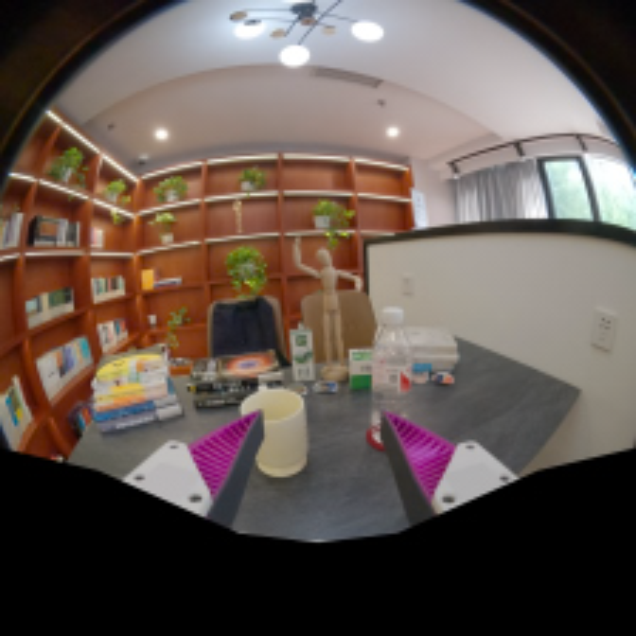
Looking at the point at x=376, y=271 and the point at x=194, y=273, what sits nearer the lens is the point at x=376, y=271.
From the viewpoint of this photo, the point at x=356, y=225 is 250 centimetres away.
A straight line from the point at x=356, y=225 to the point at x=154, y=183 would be 236 centimetres long.
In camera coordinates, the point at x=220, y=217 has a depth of 231 centimetres.
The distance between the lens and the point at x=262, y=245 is 246 centimetres.
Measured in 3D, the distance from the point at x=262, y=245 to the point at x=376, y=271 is 144 centimetres.
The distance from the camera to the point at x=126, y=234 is 198 centimetres.
